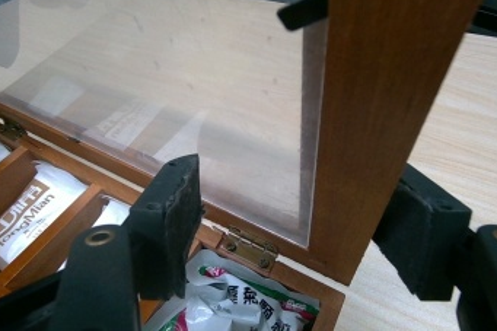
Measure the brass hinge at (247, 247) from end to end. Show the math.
Actual size ≈ 2.5 cm
Edge pixels: (223, 237), (275, 260)
Size in pixels = √((275 - 223)² + (260 - 237)²) = 57 px
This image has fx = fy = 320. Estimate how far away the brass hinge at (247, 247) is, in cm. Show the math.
Depth = focal length × actual size / size in pixels = 320 × 2.5 / 57 = 14.0 cm
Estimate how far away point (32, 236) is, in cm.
16.3
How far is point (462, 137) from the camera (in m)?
0.23
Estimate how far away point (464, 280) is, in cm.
6.7
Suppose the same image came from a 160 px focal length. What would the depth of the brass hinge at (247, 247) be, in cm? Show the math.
Depth = focal length × actual size / size in pixels = 160 × 2.5 / 57 = 7.0 cm
